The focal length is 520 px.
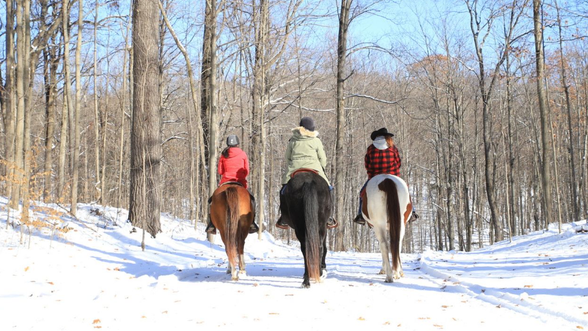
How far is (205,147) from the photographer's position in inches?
840

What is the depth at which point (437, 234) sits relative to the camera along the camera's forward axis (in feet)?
157

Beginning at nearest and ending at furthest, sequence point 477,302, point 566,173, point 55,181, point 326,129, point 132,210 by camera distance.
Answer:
point 477,302
point 132,210
point 55,181
point 326,129
point 566,173

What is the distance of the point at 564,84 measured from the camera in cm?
2743

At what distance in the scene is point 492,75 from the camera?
2335cm

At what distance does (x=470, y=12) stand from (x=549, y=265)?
18.4 meters

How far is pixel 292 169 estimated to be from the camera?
27.6 feet

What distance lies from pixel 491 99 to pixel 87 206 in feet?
62.4

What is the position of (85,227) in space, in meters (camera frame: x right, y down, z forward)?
(-5.17, 1.55, 13.22)

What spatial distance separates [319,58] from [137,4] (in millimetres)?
10244

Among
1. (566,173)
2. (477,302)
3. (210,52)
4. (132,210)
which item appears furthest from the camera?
(566,173)

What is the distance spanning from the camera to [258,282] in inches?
327

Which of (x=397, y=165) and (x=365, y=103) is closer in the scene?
(x=397, y=165)

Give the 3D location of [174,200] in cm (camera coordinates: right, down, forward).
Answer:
(-827, 242, 3660)

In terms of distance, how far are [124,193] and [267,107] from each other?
55.9ft

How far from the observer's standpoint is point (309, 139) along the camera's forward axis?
8.46m

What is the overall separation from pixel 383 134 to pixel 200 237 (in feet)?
29.8

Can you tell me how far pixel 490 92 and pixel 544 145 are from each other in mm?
7597

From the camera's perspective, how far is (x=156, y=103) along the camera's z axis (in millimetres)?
14082

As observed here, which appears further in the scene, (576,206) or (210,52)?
(576,206)

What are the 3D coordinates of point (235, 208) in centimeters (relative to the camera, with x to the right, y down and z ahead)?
(-95, 71, 861)

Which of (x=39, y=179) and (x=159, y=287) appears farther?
(x=39, y=179)

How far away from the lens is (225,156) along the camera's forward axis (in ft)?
29.9
